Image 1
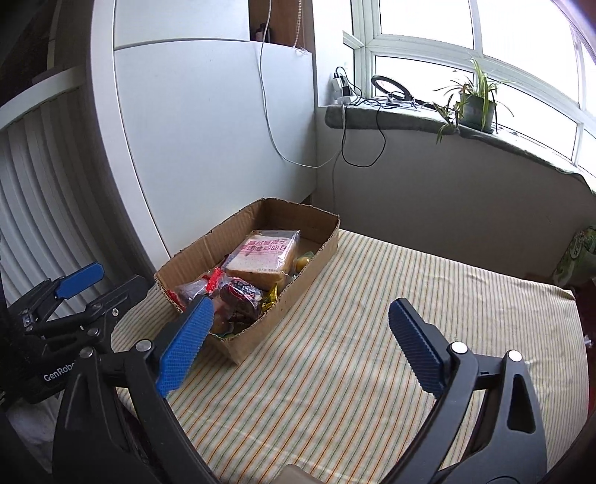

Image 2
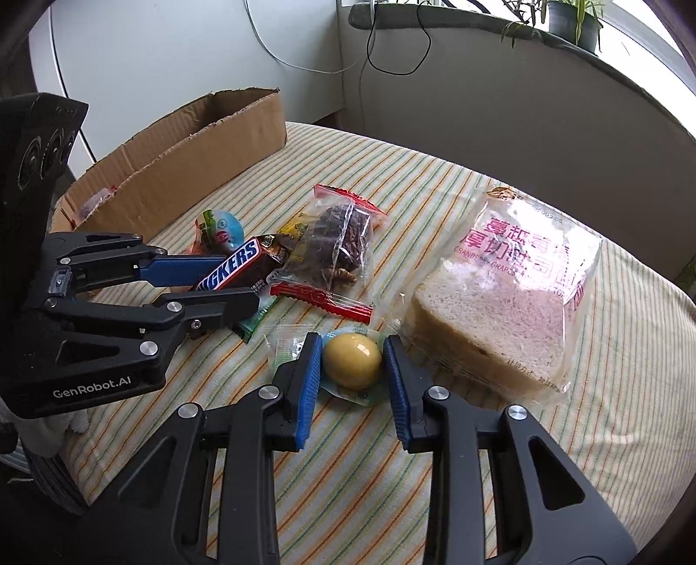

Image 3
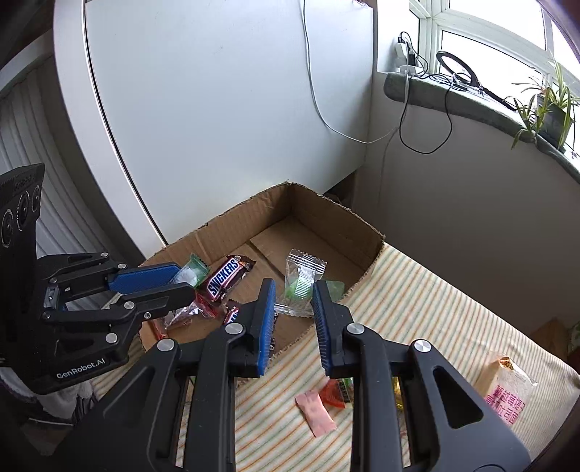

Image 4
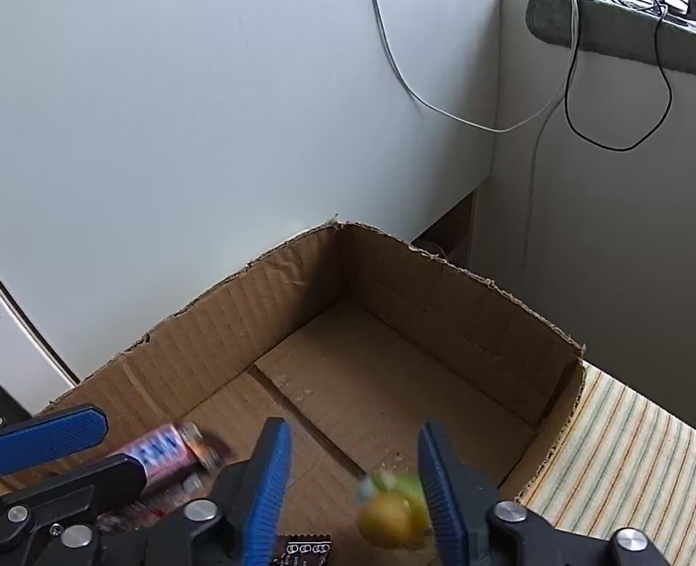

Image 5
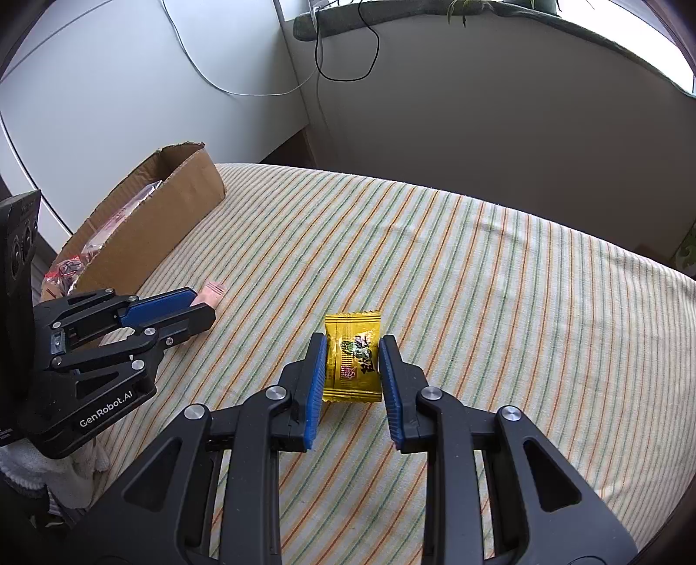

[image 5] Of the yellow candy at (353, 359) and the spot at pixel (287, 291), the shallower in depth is the yellow candy at (353, 359).
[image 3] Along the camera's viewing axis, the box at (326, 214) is 11 inches out.
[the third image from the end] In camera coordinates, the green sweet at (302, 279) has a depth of 5 inches.
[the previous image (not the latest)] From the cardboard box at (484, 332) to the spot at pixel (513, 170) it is 19 inches.
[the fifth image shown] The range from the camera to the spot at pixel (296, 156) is 29 inches.
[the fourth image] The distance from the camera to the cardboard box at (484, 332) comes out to 8 inches.
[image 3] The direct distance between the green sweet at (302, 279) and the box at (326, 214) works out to 7 inches.
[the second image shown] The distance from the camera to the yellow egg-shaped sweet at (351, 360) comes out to 4 inches.
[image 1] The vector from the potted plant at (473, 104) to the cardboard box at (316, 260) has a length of 26 inches.
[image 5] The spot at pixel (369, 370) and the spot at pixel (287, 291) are 3 inches apart.
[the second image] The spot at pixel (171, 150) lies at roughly 6 inches from the camera.
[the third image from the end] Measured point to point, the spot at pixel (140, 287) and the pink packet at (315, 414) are 7 inches apart.
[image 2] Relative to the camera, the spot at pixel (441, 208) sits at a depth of 7 inches.
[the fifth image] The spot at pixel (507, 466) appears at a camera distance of 2 inches.
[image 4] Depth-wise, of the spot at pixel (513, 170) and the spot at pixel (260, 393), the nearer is the spot at pixel (260, 393).
